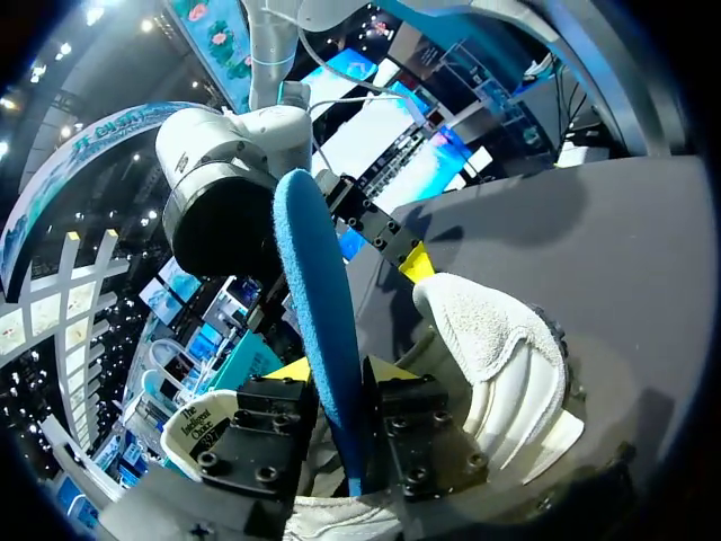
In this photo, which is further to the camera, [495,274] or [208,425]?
[495,274]

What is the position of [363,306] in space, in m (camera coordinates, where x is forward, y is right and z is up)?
(0.478, 0.022, -0.073)

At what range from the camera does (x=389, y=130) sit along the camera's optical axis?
2214mm

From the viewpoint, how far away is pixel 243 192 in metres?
0.114

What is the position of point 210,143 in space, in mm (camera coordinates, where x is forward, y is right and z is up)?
(158, -123, 109)

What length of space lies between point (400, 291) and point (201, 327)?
634.9 centimetres

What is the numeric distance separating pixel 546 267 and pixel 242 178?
0.808 ft

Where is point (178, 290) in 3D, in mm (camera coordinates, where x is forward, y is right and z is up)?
(5166, -4677, -554)

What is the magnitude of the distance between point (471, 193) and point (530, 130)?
1929 millimetres

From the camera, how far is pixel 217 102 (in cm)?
348.2

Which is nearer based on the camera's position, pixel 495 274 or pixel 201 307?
pixel 495 274

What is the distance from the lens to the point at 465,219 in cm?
36.2

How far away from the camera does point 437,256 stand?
365 millimetres

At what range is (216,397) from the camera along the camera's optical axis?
9.8 centimetres

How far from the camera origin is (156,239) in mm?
4745

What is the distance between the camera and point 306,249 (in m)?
0.069

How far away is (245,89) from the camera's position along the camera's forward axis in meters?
3.425

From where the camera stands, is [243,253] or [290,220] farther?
[243,253]

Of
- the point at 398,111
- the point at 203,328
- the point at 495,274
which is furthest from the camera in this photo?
the point at 203,328

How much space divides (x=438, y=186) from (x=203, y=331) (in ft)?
19.348

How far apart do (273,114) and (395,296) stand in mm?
331

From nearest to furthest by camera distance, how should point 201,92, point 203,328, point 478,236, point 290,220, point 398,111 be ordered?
point 290,220 < point 478,236 < point 398,111 < point 201,92 < point 203,328

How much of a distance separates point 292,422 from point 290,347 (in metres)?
0.103
